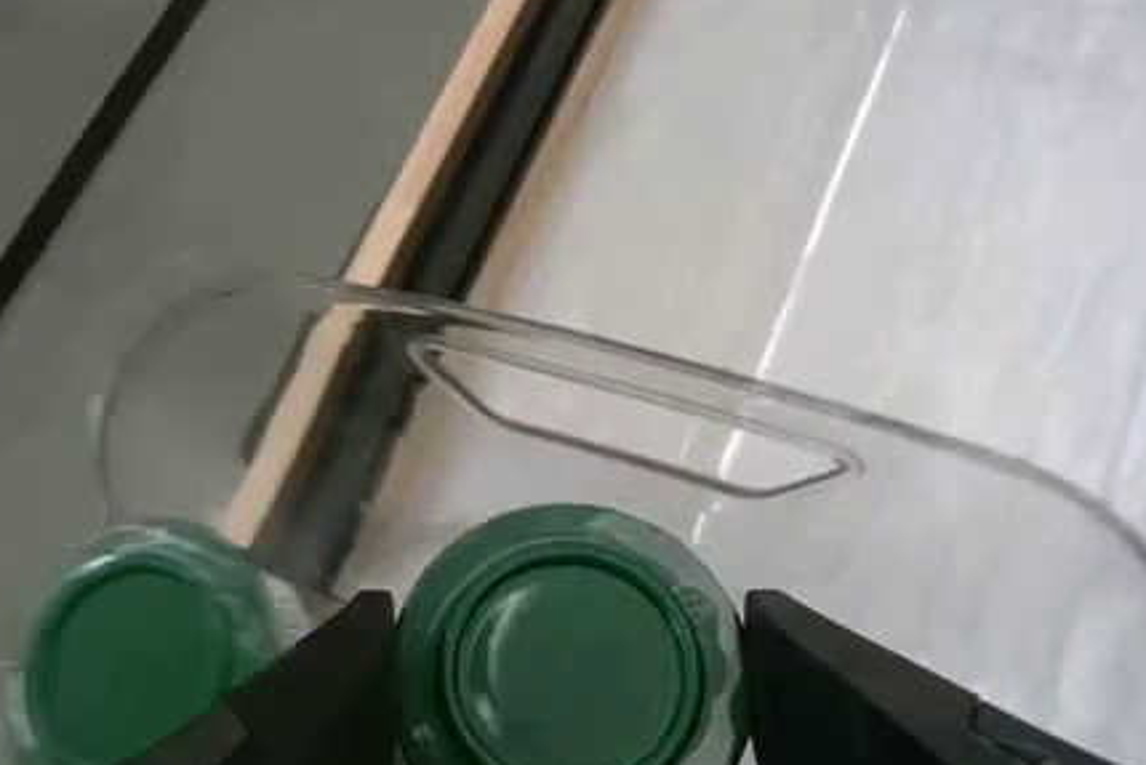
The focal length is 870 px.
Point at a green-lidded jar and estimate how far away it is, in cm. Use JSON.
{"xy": [563, 654], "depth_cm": 9.4}
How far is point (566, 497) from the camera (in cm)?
24.4
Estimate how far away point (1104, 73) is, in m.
0.255
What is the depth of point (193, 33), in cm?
148.2
